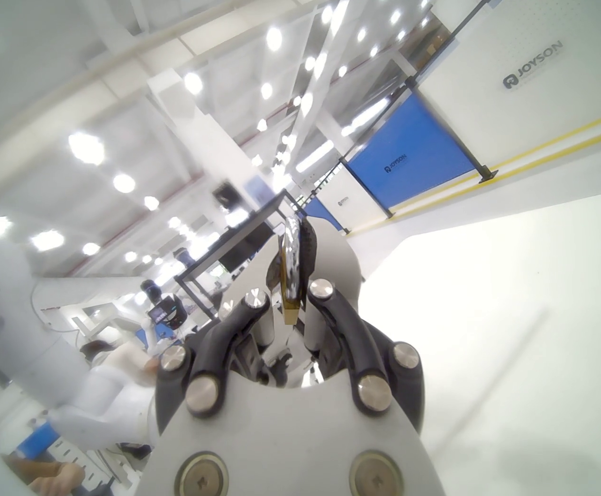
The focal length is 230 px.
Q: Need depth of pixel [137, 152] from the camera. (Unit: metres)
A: Roughly 3.20 metres from the viewpoint.
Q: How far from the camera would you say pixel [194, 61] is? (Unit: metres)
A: About 2.40 metres.
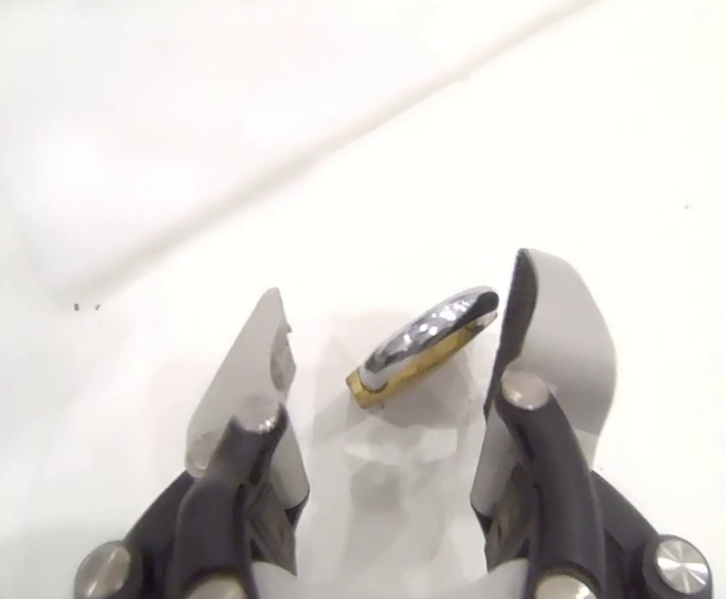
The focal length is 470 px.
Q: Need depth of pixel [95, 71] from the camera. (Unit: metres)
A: Roughly 0.18 metres from the viewpoint.
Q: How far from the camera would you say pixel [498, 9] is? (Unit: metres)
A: About 0.19 metres.
